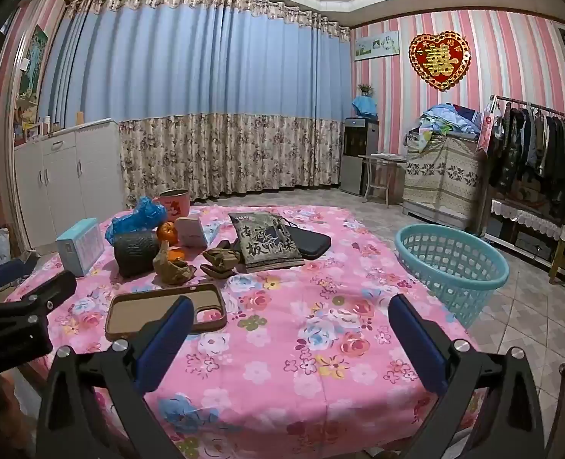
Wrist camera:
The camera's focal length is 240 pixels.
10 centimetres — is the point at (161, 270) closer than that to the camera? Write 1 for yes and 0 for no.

0

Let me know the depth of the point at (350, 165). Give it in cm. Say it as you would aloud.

Two hundred ninety-five centimetres

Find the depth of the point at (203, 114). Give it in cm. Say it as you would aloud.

Two hundred twelve centimetres

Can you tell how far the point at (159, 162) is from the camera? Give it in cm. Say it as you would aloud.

Two hundred nine centimetres

